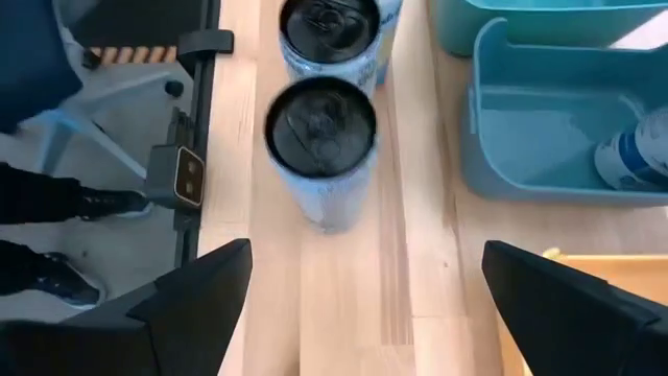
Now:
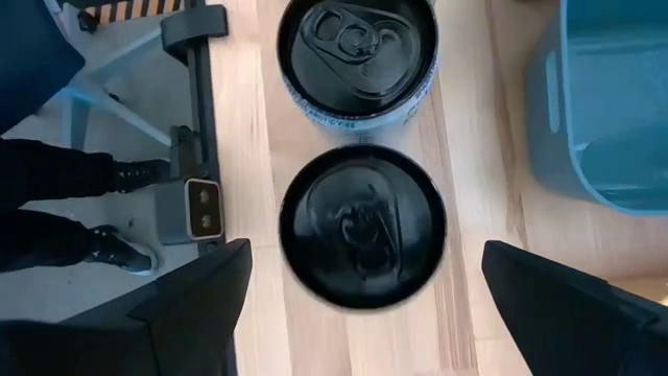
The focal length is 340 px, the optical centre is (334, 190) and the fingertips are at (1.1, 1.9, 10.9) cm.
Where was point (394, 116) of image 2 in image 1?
[350, 67]
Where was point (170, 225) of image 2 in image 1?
[159, 180]
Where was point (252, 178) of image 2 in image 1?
[233, 167]
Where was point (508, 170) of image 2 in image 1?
[446, 180]
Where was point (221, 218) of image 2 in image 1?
[202, 193]
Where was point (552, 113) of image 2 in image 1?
[472, 123]
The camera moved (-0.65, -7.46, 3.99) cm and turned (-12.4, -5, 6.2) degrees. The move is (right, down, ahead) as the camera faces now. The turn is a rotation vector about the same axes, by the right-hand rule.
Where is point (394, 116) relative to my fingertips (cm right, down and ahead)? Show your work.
In image 1: (350, 67)
Lens distortion: small
Without the rotation = (350, 67) rotated by (12.4, 5, -6.2) degrees = (364, -29)
Parallax in y = -29 - 116 = -145 px
Pixels from centre = -29 - 190 = -219 px
Depth = (focal length * move down - pixels from centre * move ahead) / parallax = (340 * (-7.46) - (-219) * 3.99) / (-145) = (-2536.4 - (-873.81)) / (-145) = -1662.59 / (-145) = 11.5 cm
Right of the camera = (x - centre x) * depth / focal length = (394 - 334) * 11.5 / 340 = 2.0 cm
Down from the camera = (y - centre y) * depth / focal length = (116 - 190) * 11.5 / 340 = -2.5 cm
Offset = (right, down, depth) - fingertips = (2.0, -2.5, 11.5) - (1.1, 1.9, 10.9) = (0.9, -4.4, 0.6) cm
Between the fingers? no
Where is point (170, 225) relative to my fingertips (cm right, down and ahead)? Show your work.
In image 1: (159, 180)
Lens distortion: small
Without the rotation = (159, 180) rotated by (12.4, 5, -6.2) degrees = (187, 124)
Parallax in y = 124 - 225 = -101 px
Pixels from centre = 124 - 190 = -66 px
Depth = (focal length * move down - pixels from centre * move ahead) / parallax = (340 * (-7.46) - (-66) * 3.99) / (-101) = (-2536.4 - (-263.34)) / (-101) = -2273.06 / (-101) = 22.5 cm
Right of the camera = (x - centre x) * depth / focal length = (170 - 334) * 22.5 / 340 = -10.9 cm
Down from the camera = (y - centre y) * depth / focal length = (225 - 190) * 22.5 / 340 = 2.3 cm
Offset = (right, down, depth) - fingertips = (-10.9, 2.3, 22.5) - (1.1, 1.9, 10.9) = (-12.0, 0.4, 11.6) cm
Between the fingers? no
